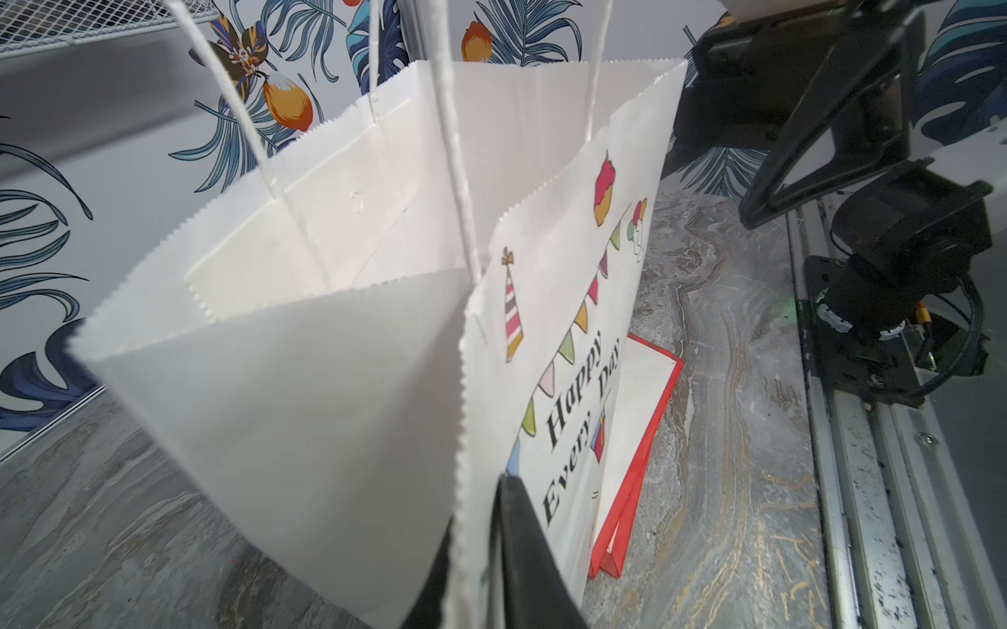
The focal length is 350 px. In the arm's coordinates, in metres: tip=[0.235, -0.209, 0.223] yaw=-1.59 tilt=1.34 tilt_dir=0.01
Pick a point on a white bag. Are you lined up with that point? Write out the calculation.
White bag: at (270, 342)
Spot straight below the gripper: (496, 496)
Offset right in the picture ≈ -0.047 m
Offset up in the picture ≈ 0.015 m
Picture right, in the arm's axes = (cos(yaw), sin(yaw)) = (cos(-1.59), sin(-1.59)) = (-0.019, -1.000)
Picture up, in the arm's axes = (-sin(yaw), cos(yaw)) = (1.000, -0.019)
Move = offset right · picture right + offset up · picture up = -0.047 · (-0.019, -1.000) + 0.015 · (1.000, -0.019) = (0.016, 0.047) m
New position = tip + move = (0.235, -0.209) + (0.016, 0.047) = (0.251, -0.162) m
Length of the move = √(0.016² + 0.047²) = 0.050 m
Lined up (within 0.02 m)? 0.050 ≥ 0.02, so no
